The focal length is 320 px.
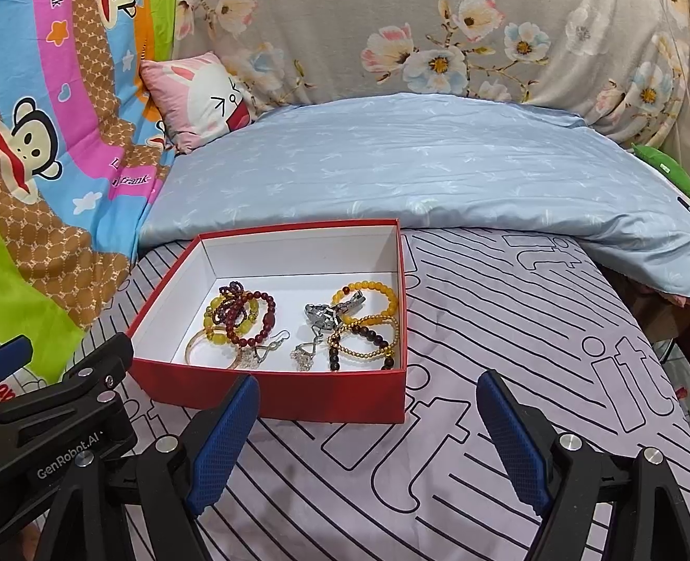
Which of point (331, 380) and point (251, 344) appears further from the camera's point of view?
point (251, 344)

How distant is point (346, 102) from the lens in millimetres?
996

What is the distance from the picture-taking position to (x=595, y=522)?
11.9 cm

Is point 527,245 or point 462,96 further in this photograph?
point 462,96

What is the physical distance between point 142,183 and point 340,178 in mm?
407

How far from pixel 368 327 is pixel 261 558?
214 millimetres

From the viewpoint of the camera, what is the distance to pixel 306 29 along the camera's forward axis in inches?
32.77

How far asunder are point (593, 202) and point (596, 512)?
0.456m

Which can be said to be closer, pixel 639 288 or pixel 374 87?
pixel 639 288

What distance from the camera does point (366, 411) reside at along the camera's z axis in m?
0.205

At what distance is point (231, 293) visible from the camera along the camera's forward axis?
341 millimetres

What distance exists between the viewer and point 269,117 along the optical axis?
0.993 m

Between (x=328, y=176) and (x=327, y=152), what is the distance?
0.438ft

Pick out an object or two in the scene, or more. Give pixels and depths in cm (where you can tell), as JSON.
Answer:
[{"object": "pink rabbit cushion", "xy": [200, 99], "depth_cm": 79.8}, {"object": "pale blue folded duvet", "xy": [419, 172], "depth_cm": 49.1}, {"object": "colourful cartoon-monkey quilt", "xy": [28, 151]}, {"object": "red box", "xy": [273, 391], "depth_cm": 19.8}]

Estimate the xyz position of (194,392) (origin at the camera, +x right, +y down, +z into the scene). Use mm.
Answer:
(-116, 84, 217)

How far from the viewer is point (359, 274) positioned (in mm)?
354

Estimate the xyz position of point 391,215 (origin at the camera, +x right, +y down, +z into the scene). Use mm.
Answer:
(59, -83, 404)

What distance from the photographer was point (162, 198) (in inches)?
21.50
